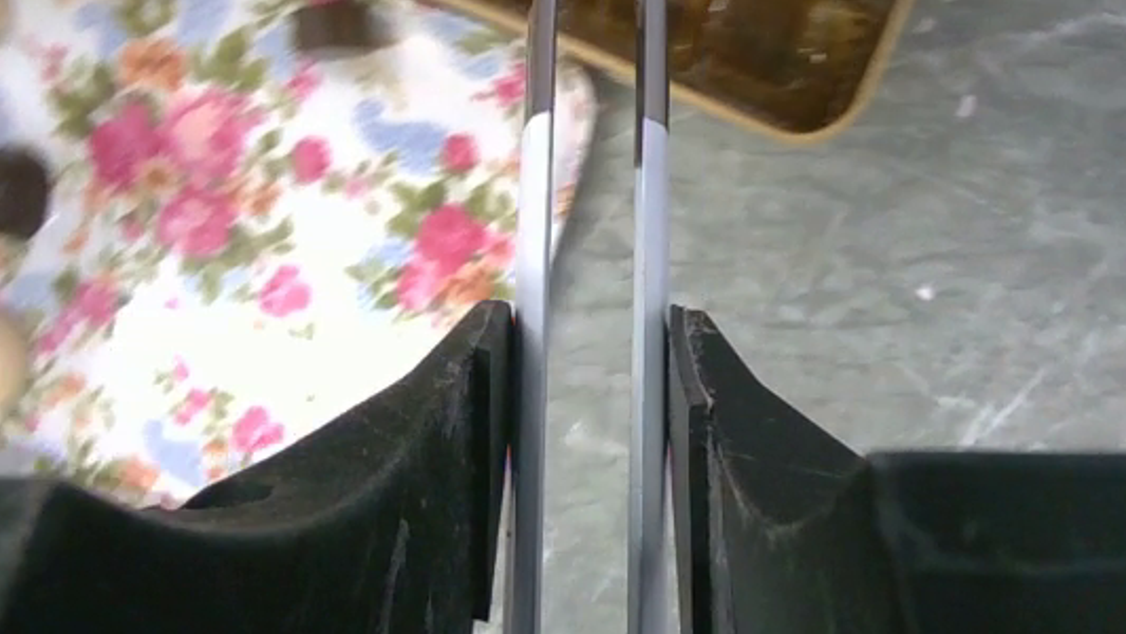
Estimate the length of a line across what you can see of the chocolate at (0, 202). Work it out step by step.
True span ≈ 3.0 cm
Edges: (0, 151), (0, 233)
Apparent span = 233 - 151 = 82 px
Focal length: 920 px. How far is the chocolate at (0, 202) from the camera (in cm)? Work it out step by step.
Depth = focal length * true span / apparent span = 920 * 3.0 / 82 = 33.7 cm
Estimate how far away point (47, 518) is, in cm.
3.4
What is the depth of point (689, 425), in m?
0.094
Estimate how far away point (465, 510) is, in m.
0.094
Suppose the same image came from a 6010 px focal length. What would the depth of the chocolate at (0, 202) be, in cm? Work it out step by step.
Depth = focal length * true span / apparent span = 6010 * 3.0 / 82 = 219.9 cm
